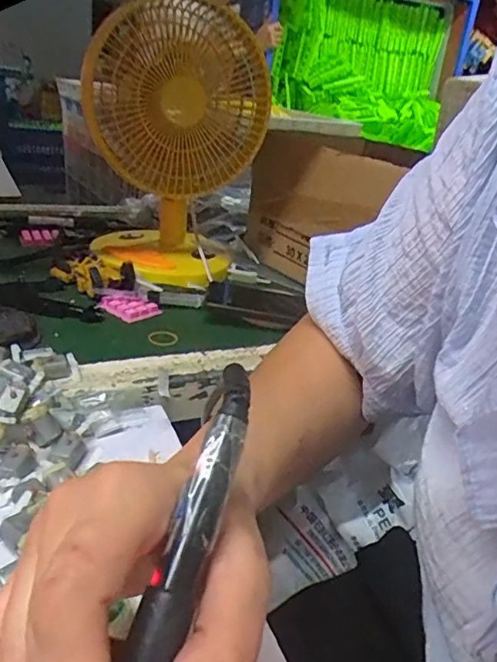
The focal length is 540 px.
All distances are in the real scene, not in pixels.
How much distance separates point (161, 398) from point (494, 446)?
0.31m

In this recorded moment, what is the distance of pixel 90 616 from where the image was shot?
0.14 metres

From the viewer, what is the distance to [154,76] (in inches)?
24.35

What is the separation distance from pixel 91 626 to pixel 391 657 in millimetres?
335

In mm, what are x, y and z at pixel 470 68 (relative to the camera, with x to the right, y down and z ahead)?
(859, -1014, 2111)

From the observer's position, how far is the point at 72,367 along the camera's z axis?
0.46 meters

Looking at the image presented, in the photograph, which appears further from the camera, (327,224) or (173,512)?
(327,224)

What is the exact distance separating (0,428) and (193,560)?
0.25m

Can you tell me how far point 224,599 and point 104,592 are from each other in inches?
1.67

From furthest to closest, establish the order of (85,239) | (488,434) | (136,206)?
(136,206) > (85,239) > (488,434)

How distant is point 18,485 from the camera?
345 millimetres

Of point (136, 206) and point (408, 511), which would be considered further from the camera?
point (136, 206)

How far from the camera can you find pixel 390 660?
0.40 meters

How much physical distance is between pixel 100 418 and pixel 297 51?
5.850 ft

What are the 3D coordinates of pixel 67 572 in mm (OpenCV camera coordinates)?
(-48, 64, 144)

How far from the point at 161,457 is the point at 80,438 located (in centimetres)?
6.0

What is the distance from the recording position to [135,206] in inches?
37.17

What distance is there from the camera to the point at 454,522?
0.24 m

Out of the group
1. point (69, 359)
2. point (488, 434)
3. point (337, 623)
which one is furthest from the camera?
point (69, 359)

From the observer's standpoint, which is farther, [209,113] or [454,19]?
[454,19]

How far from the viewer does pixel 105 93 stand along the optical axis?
59.1 centimetres

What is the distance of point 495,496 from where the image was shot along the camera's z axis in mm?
211

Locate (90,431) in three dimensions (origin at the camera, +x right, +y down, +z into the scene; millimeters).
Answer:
(-119, 76, 409)
